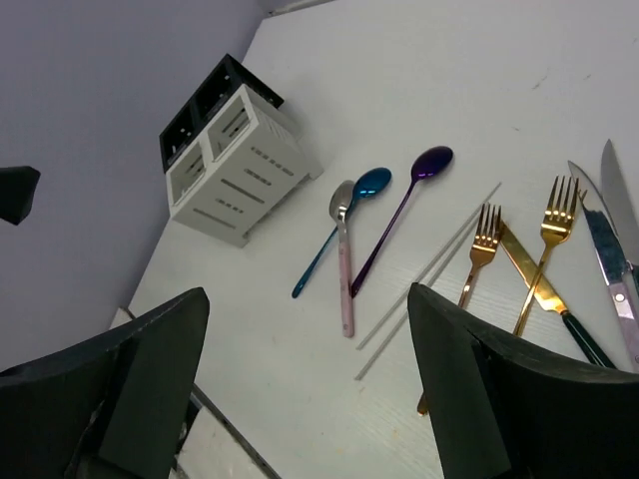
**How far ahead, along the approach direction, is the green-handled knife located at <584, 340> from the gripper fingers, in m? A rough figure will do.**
About 0.05 m, forward only.

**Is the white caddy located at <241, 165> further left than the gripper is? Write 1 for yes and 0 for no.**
1

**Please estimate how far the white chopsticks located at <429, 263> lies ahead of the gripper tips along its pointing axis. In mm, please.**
The white chopsticks located at <429, 263> is 167 mm ahead.

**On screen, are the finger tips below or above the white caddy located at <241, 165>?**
The finger tips appear below the white caddy located at <241, 165> in the 2D image.

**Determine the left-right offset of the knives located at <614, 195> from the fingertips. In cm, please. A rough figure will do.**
It's 25 cm right.

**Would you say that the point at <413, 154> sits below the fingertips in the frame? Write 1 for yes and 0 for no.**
0.

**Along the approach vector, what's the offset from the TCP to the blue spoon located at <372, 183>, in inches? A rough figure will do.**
11 in along the approach axis.

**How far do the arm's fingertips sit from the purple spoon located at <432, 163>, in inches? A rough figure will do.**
It's 13 in.

